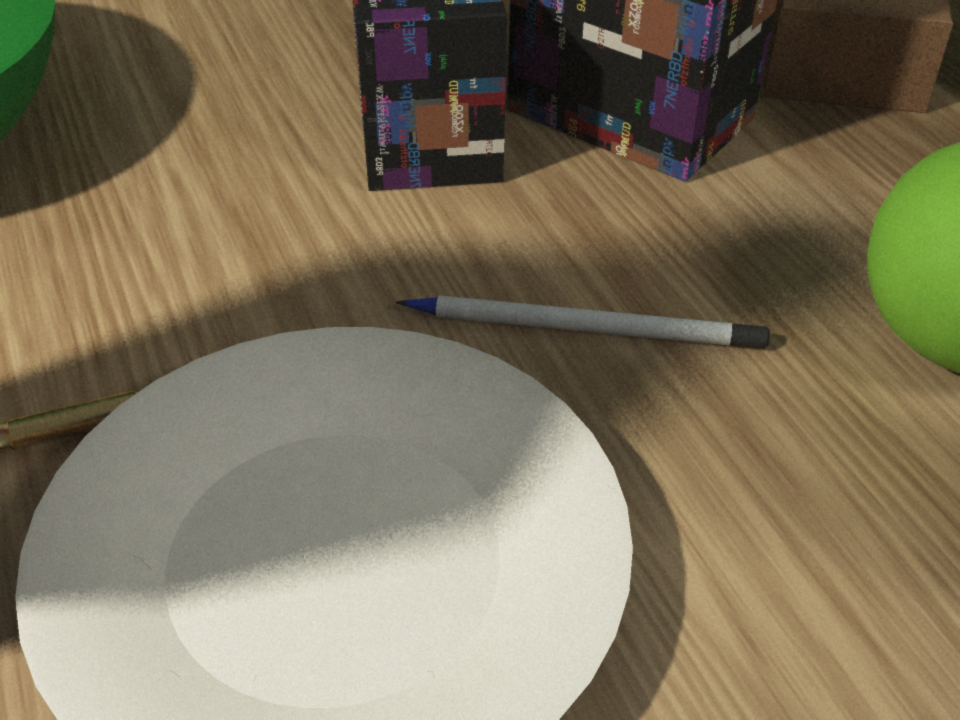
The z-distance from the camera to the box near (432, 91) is 45.7 cm.
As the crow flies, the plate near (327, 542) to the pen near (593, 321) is 13.1 cm.
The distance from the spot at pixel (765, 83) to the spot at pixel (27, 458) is 36.6 cm.
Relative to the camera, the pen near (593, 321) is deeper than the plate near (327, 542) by 6.9 cm.
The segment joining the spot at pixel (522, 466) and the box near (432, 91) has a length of 17.2 cm.
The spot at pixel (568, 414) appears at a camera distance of 37.0 cm.
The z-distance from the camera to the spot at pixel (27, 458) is 37.9 cm.
